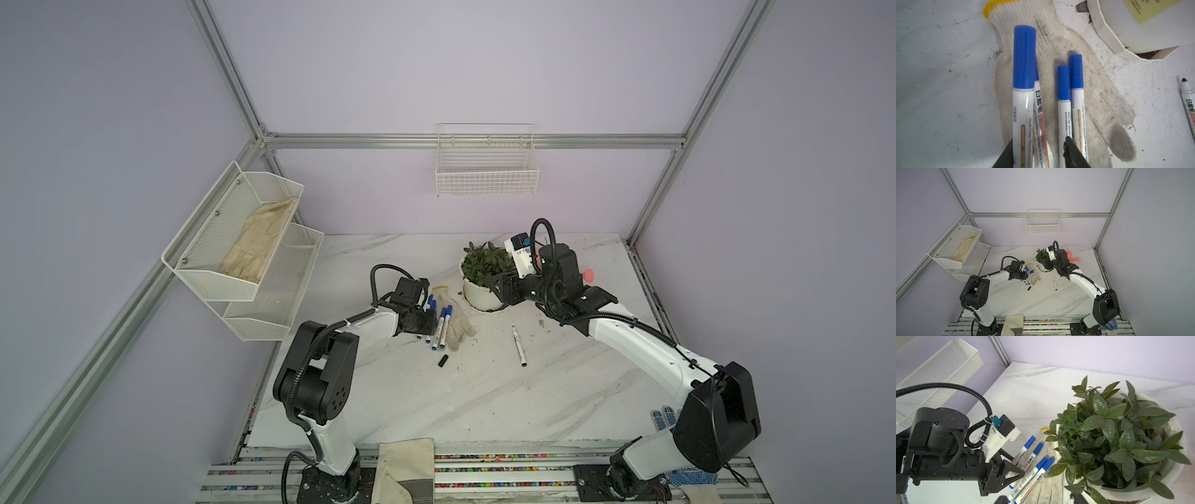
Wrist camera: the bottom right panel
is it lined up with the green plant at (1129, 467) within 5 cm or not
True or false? false
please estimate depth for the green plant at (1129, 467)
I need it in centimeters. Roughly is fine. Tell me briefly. Roughly 13 cm.
